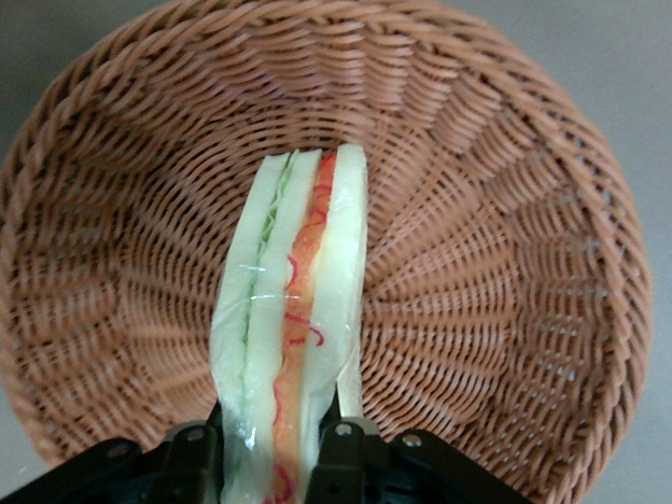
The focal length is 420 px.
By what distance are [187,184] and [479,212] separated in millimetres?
148

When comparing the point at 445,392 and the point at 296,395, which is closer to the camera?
the point at 296,395

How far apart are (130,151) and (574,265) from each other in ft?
0.689

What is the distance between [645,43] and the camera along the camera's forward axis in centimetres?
19.7

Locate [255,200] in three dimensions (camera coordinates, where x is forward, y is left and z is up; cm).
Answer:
(16.6, 3.2, 2.0)

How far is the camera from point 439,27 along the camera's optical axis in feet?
0.497

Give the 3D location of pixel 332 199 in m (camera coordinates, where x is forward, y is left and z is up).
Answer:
(0.160, 0.001, 0.020)

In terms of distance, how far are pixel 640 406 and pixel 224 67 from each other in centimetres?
28.5

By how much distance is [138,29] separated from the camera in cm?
16.0

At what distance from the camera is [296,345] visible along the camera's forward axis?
13.4 centimetres

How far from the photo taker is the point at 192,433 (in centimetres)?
11.5

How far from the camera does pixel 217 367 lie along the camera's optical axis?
134 mm

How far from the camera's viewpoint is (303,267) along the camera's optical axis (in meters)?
0.145

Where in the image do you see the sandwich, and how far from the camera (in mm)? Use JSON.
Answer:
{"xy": [294, 315], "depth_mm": 138}

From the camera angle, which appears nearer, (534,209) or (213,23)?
(213,23)

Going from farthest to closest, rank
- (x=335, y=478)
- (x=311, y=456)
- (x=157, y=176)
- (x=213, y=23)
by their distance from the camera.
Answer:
(x=157, y=176), (x=213, y=23), (x=311, y=456), (x=335, y=478)

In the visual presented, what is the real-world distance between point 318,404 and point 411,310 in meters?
0.098

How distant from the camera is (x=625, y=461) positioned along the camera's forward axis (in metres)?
0.244
